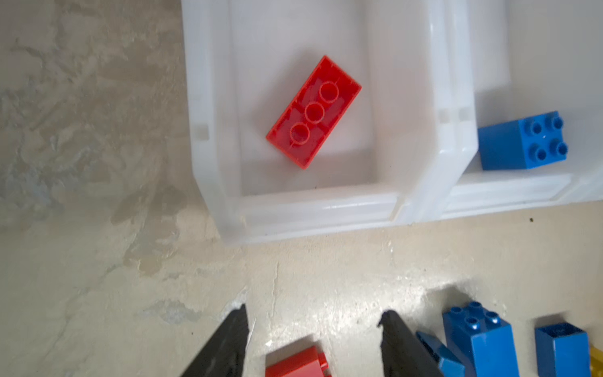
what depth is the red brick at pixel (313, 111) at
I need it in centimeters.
17 centimeters.

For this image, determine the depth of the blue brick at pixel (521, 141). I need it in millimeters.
168 millimeters.

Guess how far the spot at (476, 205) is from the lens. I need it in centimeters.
17 centimeters.

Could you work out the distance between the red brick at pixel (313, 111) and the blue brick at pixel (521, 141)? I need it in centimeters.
14 centimeters.

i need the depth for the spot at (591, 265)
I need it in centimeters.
22 centimeters.

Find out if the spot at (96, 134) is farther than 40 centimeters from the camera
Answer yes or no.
No.

